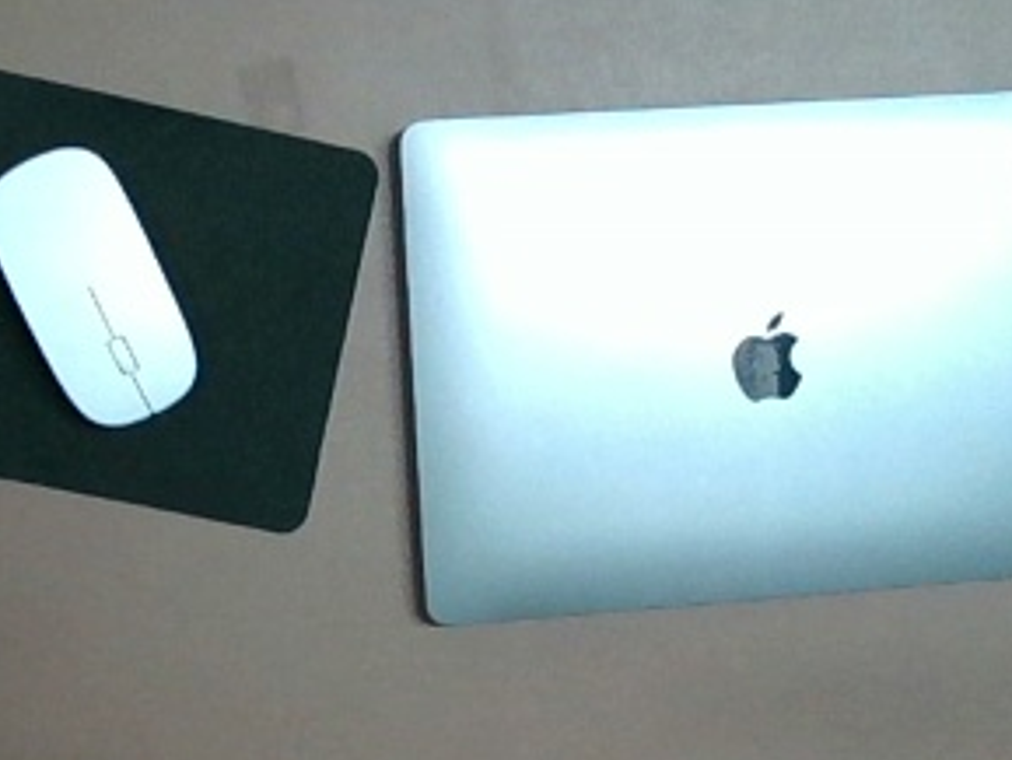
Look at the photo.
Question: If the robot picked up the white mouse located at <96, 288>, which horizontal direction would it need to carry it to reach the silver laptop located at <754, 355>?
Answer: right

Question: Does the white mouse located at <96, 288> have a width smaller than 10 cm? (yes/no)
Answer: Yes.

